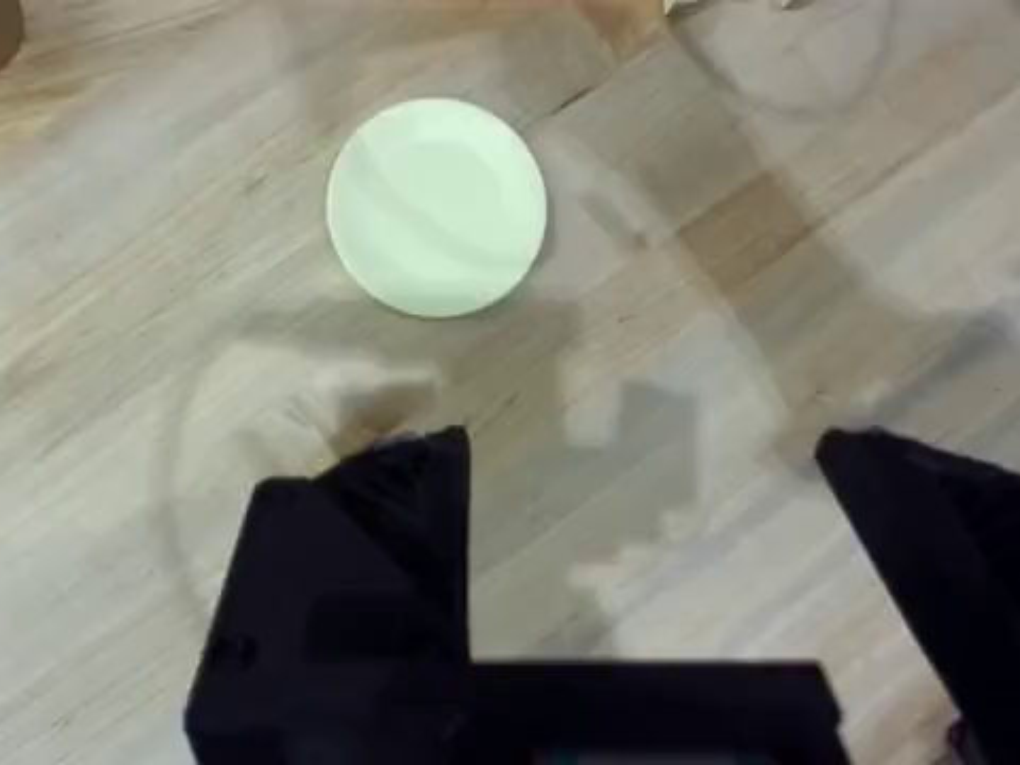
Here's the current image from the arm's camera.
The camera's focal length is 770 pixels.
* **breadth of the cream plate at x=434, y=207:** 11.7 cm
